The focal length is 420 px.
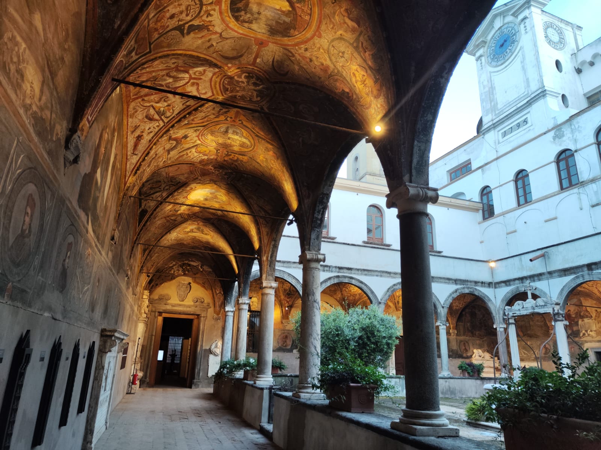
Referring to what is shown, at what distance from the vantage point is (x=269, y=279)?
10047mm

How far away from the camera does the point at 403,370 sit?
20000mm

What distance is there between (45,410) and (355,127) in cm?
514

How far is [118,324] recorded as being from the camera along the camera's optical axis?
8914 mm

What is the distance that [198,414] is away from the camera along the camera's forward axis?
10055 millimetres

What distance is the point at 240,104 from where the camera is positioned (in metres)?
6.69

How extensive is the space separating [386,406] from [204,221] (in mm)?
7383

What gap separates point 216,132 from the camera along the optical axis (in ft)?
24.9

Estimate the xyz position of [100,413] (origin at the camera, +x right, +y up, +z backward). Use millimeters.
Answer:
(-3364, -3175, -7055)

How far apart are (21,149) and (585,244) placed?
55.6ft

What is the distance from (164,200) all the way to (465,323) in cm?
1687

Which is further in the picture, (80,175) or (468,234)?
(468,234)

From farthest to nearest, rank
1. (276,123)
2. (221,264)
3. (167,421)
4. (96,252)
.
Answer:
(221,264) > (167,421) > (276,123) > (96,252)

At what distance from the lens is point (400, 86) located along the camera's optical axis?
15.4 ft

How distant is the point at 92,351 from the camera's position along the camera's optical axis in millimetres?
5805

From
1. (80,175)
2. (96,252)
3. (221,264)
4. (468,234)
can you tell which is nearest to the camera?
(80,175)

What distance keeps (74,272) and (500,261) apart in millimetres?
18398

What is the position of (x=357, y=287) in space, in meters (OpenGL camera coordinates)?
(2.38, -2.62, -17.47)

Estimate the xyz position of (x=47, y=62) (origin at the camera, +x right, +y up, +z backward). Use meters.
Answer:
(-1.70, 1.09, -2.83)

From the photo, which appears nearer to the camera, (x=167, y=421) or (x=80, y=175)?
(x=80, y=175)

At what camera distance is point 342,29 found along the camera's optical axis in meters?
4.73

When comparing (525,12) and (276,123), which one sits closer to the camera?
(276,123)

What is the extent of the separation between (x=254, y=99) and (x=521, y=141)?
1895 cm
